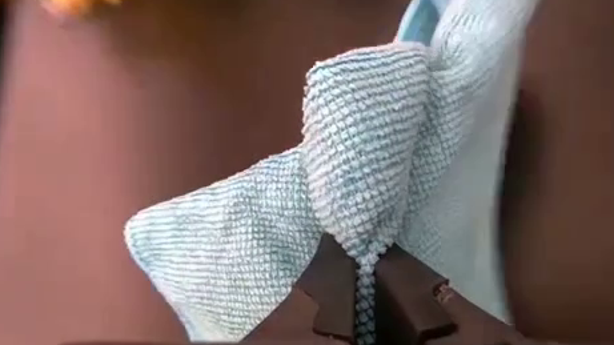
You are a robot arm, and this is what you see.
Operator: Is pixel x=388, y=228 farther from the camera than pixel x=470, y=43?
[1] No
[2] Yes
Robot: [1] No
Operator: Looking at this photo, what's the depth of pixel x=386, y=280?
[1] 7.6cm
[2] 4.4cm
[3] 2.5cm
Robot: [1] 7.6cm
Operator: Give the 3D distance separating pixel x=386, y=280 and pixel x=388, y=228.
[1] 2.0cm
[2] 4.1cm
[3] 1.0cm
[4] 8.4cm
Robot: [1] 2.0cm
Operator: Distance to pixel x=148, y=191 exceeds distance to pixel x=492, y=52 by how much?
[1] 33.1cm
[2] 16.0cm
Robot: [2] 16.0cm
Operator: How far is pixel x=330, y=39 from me, looking through this camera?
[1] 24.4cm
[2] 36.8cm
Robot: [1] 24.4cm
